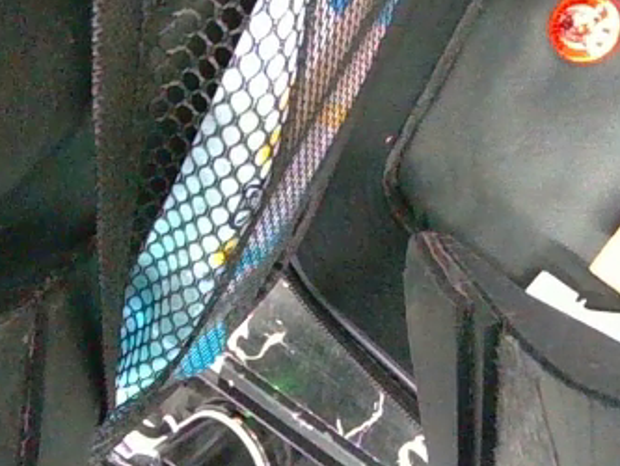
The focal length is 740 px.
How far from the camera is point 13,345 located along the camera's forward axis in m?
0.088

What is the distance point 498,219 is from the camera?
1.017ft

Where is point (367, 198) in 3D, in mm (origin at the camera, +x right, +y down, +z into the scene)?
(25, -15, 322)

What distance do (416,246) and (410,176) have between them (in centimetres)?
19.7

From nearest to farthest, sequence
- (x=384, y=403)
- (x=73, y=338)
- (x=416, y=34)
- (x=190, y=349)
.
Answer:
1. (x=73, y=338)
2. (x=190, y=349)
3. (x=416, y=34)
4. (x=384, y=403)

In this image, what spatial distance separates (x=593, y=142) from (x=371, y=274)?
9.9 centimetres

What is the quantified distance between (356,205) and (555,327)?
22.1 centimetres

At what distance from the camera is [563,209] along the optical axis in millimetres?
289

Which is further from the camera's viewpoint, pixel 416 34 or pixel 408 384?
pixel 416 34

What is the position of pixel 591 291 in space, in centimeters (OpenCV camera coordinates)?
(10.5, 2.2, 27.7)

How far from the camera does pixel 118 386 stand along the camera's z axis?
124 millimetres

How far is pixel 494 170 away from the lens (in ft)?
1.004

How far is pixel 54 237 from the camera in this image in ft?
0.381

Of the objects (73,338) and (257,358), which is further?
(257,358)

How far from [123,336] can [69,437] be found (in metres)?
0.017

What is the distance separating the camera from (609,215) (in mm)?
277

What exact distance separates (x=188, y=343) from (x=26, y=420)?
39 mm

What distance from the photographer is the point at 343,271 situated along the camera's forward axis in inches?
11.42

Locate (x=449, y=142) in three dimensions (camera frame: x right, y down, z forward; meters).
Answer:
(0.060, -0.039, 0.314)

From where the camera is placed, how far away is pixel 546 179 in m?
0.292

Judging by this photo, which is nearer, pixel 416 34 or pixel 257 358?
pixel 416 34

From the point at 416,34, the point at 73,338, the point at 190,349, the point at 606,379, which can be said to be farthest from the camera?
the point at 416,34

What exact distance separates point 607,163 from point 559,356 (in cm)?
21.6
